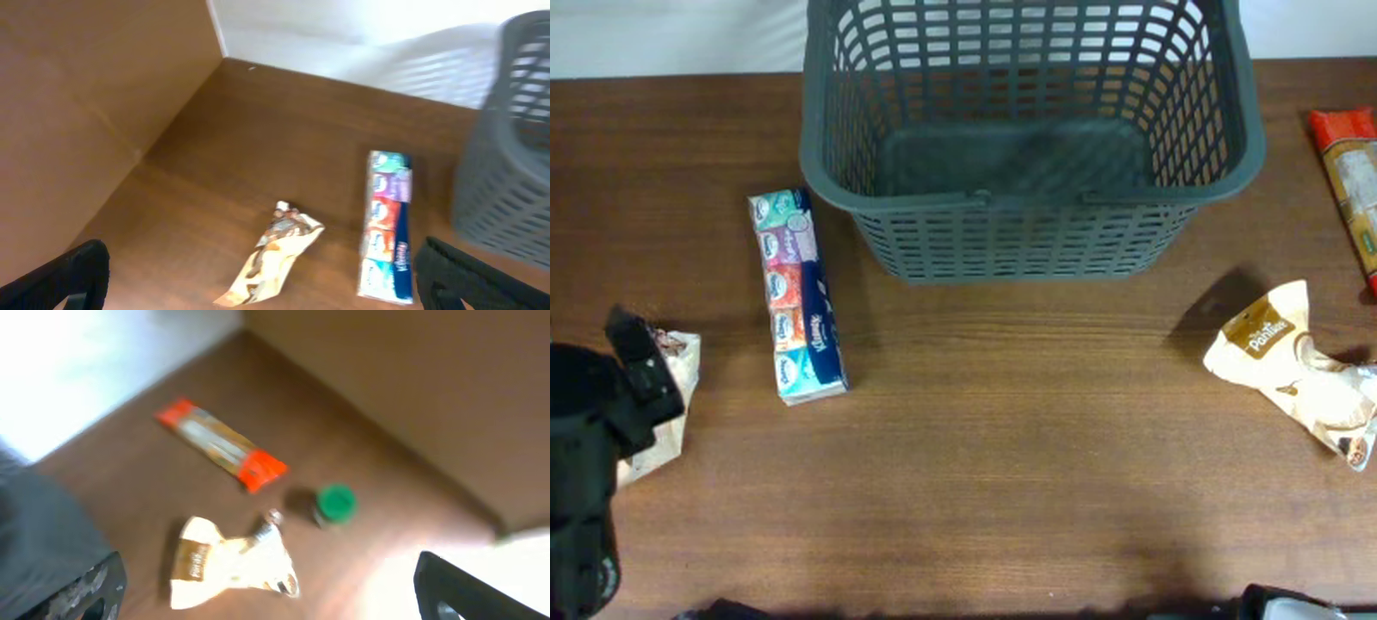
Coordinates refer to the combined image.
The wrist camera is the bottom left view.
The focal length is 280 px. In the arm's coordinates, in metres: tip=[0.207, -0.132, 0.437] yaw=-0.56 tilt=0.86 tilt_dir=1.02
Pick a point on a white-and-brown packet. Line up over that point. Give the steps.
White-and-brown packet: pixel (228, 564)
Going straight down, the gripper lands at: (275, 587)
Offset right in the image ~ -0.082 m
Offset up in the image ~ 0.036 m
Image right, in the arm's axes = (cos(yaw), sin(yaw)) = (cos(-0.56), sin(-0.56)) = (0.847, -0.531)
Image up, in the arm's axes = (-sin(yaw), cos(yaw)) = (0.531, 0.847)
Move = offset right * image right + offset up * image up = -0.082 * (0.847, -0.531) + 0.036 * (0.531, 0.847) = (-0.050, 0.074) m
Target = tip + move = (0.207, -0.132) + (-0.050, 0.074) = (0.157, -0.058) m
Length of the move = sqrt((-0.050)**2 + 0.074**2) = 0.089 m
Lined up already (within 0.02 m)? 0.089 >= 0.02, so no
